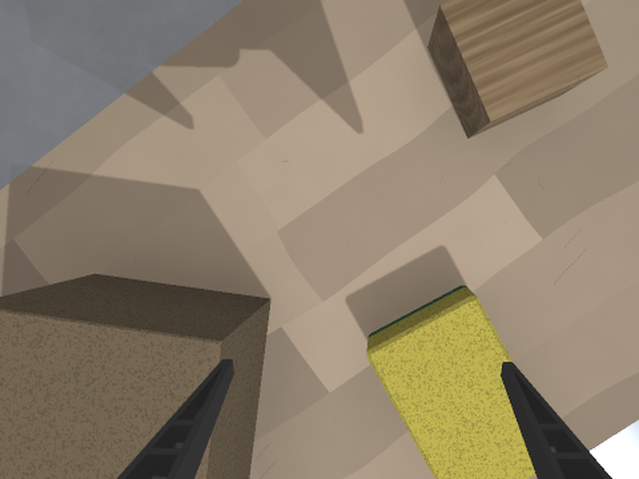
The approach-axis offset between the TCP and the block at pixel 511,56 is 99 mm.
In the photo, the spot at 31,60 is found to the left of the gripper.
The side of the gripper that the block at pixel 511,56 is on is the right.
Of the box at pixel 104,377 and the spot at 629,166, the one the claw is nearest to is the box at pixel 104,377.
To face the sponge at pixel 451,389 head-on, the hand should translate 43 mm right and 69 mm down.
